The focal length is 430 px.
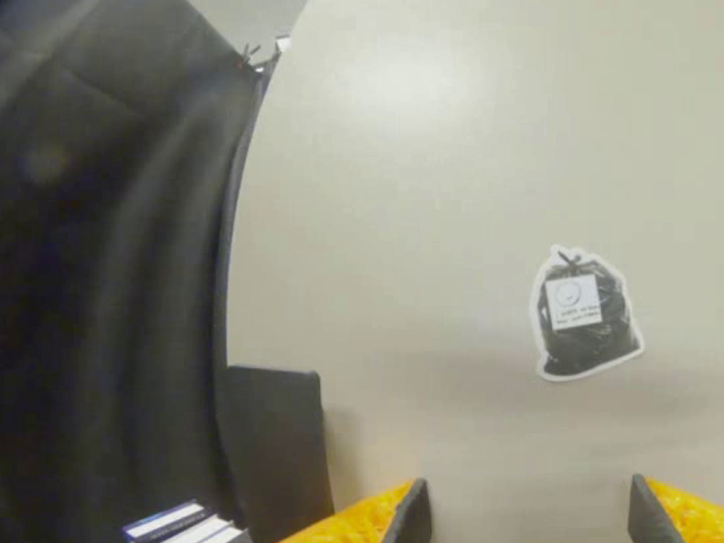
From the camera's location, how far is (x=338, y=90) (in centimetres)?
19.0

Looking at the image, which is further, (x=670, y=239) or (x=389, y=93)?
(x=389, y=93)

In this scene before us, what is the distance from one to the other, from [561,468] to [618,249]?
10.2 centimetres

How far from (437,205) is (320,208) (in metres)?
0.05

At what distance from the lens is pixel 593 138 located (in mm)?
154

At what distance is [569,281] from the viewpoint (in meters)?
0.15

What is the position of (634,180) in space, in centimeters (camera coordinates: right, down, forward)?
(10.6, -4.6, 14.7)

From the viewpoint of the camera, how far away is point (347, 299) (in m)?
0.17

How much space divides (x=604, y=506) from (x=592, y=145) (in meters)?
0.17

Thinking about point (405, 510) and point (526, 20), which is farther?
point (526, 20)

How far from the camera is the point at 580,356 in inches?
5.57

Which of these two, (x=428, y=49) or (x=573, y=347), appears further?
(x=428, y=49)

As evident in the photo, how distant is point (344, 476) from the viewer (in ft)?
0.53

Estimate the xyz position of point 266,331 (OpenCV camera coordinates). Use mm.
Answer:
(-41, 27, 179)

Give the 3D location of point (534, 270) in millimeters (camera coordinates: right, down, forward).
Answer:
(63, -1, 152)

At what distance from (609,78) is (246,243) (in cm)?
18.1

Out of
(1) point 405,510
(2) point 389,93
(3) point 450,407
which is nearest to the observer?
(1) point 405,510

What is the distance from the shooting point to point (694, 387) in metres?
0.13

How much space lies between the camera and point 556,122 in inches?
6.29

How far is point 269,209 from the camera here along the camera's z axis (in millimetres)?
188

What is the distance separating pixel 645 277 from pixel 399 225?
9.9cm

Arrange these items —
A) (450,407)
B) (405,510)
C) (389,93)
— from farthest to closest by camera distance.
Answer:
(389,93) > (450,407) > (405,510)

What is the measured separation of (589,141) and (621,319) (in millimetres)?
87
